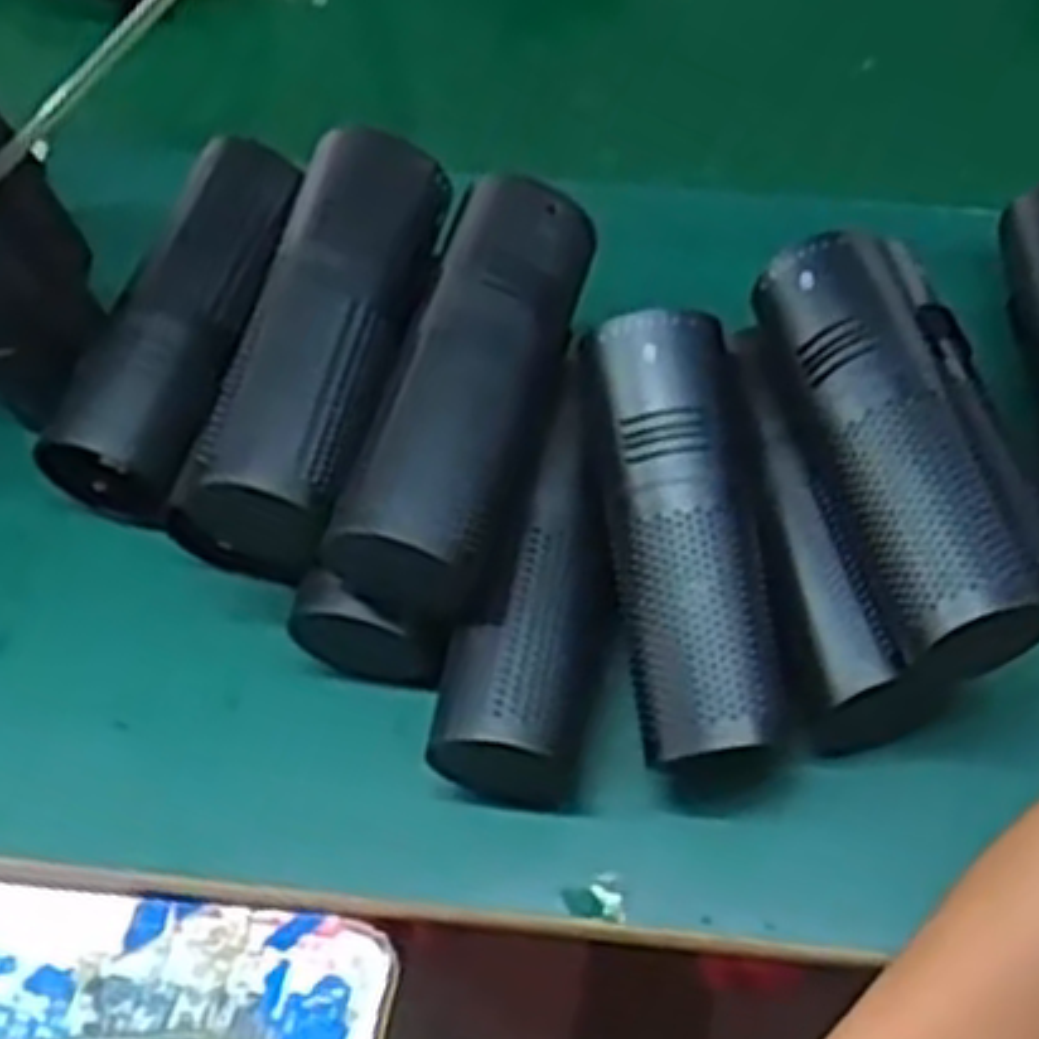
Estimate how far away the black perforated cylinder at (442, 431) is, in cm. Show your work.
Edge pixels: (547, 186), (382, 613)
Actual span ≈ 16.8 cm
Apparent span = sqrt((547 - 382)^2 + (613 - 186)^2) = 458 px
Focal length ≈ 1610 px
Distance from the camera = focal length * actual span / apparent span = 1610 * 16.8 / 458 = 59.1 cm
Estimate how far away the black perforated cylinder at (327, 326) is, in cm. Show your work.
Edge pixels: (399, 140), (227, 567)
Actual span ≈ 16.9 cm
Apparent span = sqrt((399 - 227)^2 + (567 - 140)^2) = 460 px
Distance from the camera = focal length * actual span / apparent span = 1610 * 16.9 / 460 = 59.1 cm
